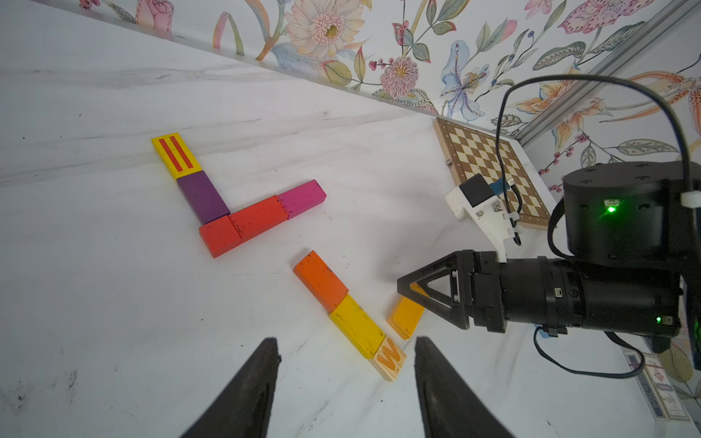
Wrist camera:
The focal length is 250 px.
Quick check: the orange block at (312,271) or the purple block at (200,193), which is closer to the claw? orange block
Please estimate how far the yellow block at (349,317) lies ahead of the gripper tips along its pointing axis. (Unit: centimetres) 12.3
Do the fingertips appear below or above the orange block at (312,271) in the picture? below
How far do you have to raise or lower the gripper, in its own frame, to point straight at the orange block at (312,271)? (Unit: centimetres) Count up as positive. -8.6
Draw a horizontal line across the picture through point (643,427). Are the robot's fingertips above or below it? above
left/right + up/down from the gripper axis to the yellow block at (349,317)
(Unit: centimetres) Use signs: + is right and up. [+0.2, -12.1]
